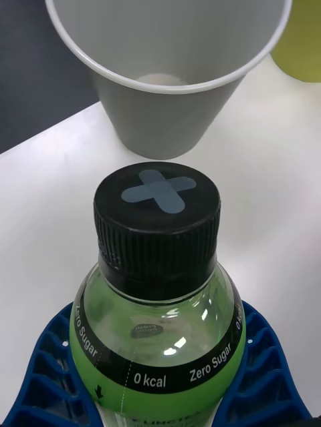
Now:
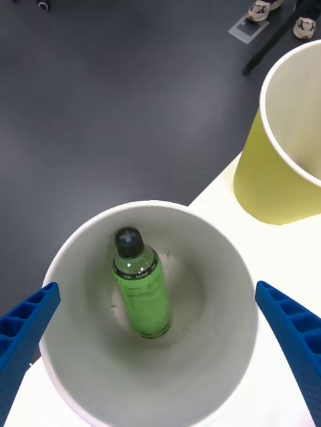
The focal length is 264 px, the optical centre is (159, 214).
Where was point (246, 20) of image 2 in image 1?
out of view
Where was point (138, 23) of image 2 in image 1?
out of view
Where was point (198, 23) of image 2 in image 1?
out of view
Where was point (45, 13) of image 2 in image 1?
out of view
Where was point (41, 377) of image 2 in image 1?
[26, 155]
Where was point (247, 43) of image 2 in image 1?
out of view
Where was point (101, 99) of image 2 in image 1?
out of view
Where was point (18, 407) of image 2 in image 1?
out of view
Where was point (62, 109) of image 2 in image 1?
out of view
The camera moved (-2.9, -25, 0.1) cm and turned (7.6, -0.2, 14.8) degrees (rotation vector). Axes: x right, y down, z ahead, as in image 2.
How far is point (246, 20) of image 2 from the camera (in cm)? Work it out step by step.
Match in image 1: out of view, so can't triangulate
Depth ~ 154.5 cm
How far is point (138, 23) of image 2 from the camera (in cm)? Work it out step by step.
Match in image 1: out of view, so can't triangulate
Depth ~ 157.7 cm
